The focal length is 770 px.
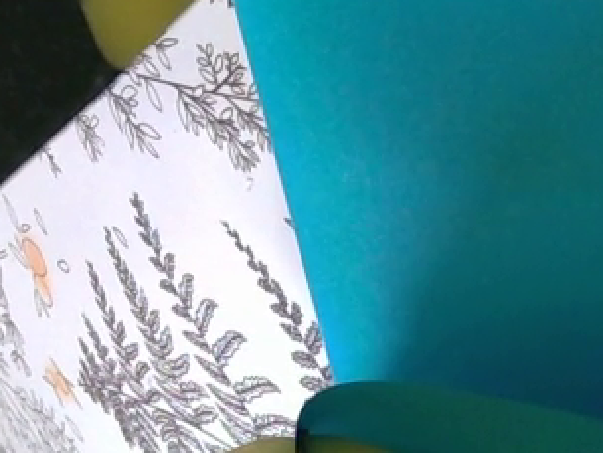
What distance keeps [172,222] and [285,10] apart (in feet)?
0.18

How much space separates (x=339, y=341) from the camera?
0.11 metres

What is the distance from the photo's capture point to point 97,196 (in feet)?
0.51

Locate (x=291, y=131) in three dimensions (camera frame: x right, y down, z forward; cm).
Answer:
(-0.1, -1.2, 9.9)

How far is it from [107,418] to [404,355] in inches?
5.05

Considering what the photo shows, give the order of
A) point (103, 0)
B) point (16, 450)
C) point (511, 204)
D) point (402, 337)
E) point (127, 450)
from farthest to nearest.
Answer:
point (16, 450), point (127, 450), point (402, 337), point (511, 204), point (103, 0)

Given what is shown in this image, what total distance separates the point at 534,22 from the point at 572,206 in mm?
17

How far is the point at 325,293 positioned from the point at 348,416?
0.068 ft

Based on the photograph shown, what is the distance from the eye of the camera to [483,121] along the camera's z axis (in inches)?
2.97

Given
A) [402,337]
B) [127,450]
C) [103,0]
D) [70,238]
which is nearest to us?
[103,0]

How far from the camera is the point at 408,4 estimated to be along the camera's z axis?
0.249ft

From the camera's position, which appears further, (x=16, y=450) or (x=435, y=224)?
(x=16, y=450)

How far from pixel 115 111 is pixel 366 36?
0.07 metres

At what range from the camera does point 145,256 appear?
148 millimetres

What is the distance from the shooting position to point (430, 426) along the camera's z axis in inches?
3.26

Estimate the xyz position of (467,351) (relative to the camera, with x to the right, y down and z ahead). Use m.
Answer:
(0.019, 0.014, 0.090)

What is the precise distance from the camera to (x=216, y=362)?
0.14 metres

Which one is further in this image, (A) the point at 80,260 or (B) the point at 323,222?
(A) the point at 80,260

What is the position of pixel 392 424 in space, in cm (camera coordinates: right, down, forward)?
(1.0, 2.2, 8.6)

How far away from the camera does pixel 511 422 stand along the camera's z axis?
7.7 centimetres

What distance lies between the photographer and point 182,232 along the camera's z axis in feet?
0.44

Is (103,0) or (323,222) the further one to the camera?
(323,222)

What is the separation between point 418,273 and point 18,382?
214 mm
